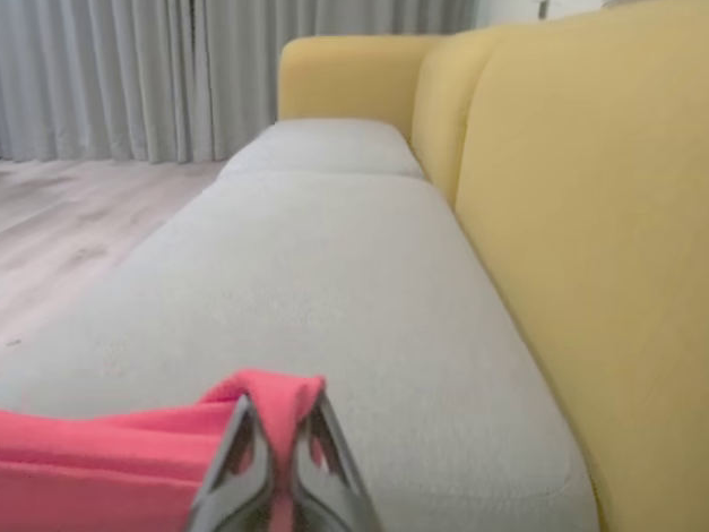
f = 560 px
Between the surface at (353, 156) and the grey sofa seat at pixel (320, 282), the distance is 3 ft.
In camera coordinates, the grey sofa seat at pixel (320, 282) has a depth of 2 ft.
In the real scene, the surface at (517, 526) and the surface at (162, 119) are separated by 12 ft, point to point.
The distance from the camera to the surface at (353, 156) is 5 ft.
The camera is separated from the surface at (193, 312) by 2 ft.
